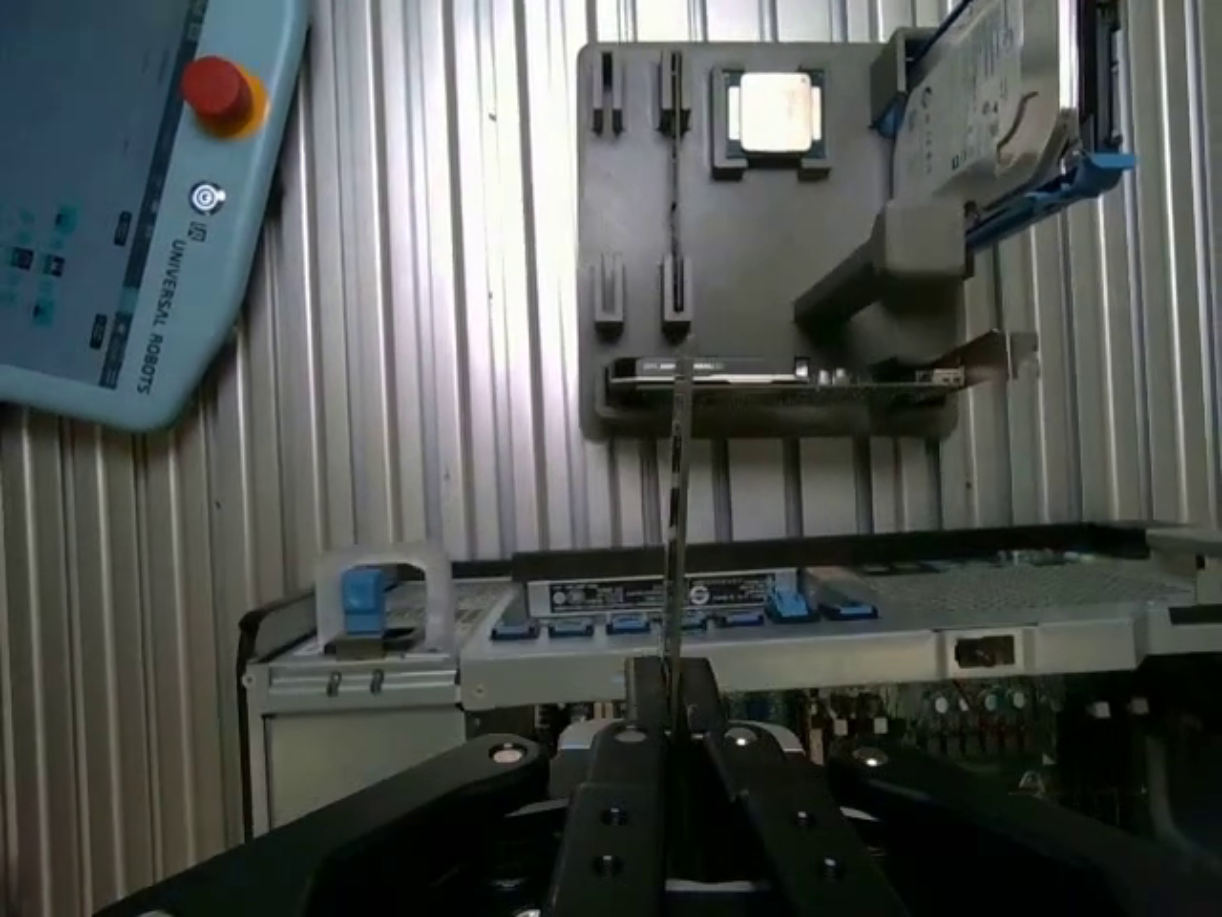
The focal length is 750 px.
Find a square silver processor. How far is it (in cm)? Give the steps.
Pixel: (774, 109)
Edge pixels: (728, 113), (821, 113)
Span in pixels = 821 - 728 = 93 px
Actual span ≈ 5.0 cm
Distance from the camera = focal length × actual span / span in pixels = 750 × 5.0 / 93 = 40.3 cm
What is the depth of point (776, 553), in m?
0.402
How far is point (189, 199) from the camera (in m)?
0.374
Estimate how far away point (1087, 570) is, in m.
0.343
